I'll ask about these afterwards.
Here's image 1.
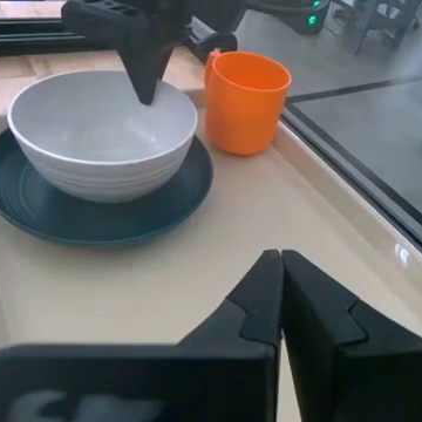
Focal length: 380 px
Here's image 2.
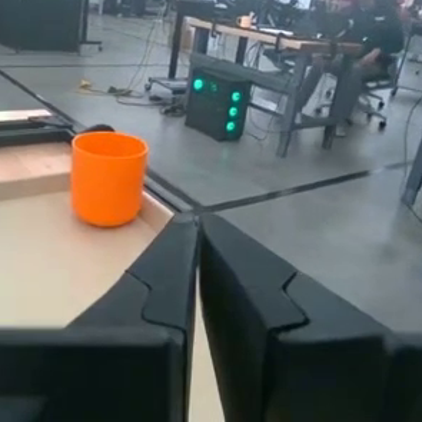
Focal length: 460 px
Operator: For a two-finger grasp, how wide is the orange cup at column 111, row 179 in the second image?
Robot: 8.3 centimeters
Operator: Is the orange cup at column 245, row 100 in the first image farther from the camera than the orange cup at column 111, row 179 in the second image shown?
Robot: no
